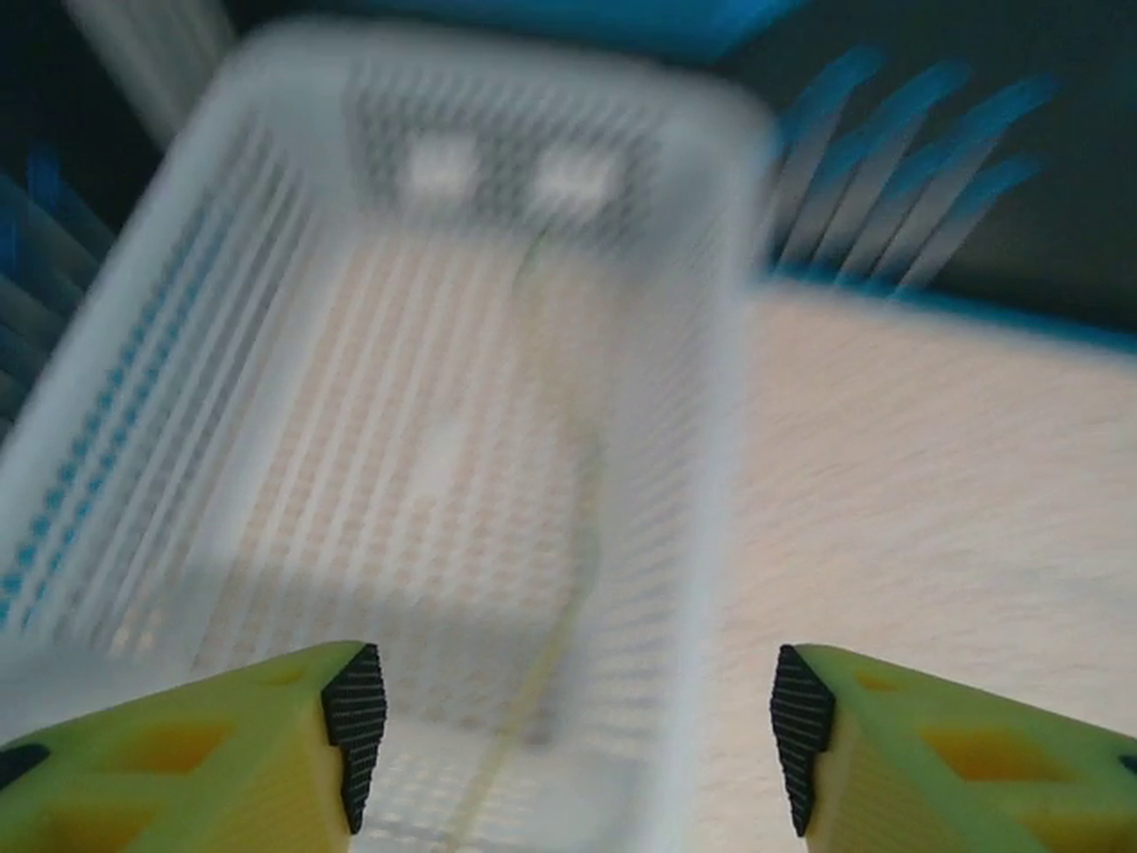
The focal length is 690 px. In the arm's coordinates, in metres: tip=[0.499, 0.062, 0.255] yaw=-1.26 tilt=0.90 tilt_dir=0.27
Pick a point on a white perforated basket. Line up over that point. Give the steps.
White perforated basket: pixel (711, 443)
Spot straight below the gripper: (552, 723)
Offset right in the picture ≈ 0.056 m
Offset up in the picture ≈ 0.096 m
Picture right, in the arm's axes = (cos(yaw), sin(yaw)) = (cos(-1.26), sin(-1.26)) = (0.306, -0.952)
Picture up, in the arm's axes = (-sin(yaw), cos(yaw)) = (0.952, 0.306)
Move = offset right × picture right + offset up × picture up = 0.056 × (0.306, -0.952) + 0.096 × (0.952, 0.306) = (0.109, -0.024) m
New position = tip + move = (0.499, 0.062) + (0.109, -0.024) = (0.608, 0.038) m
Distance to move = √(0.109² + (-0.024)²) = 0.112 m
Lined up to begin with (within 0.02 m)? 0.112 ≥ 0.02, so no
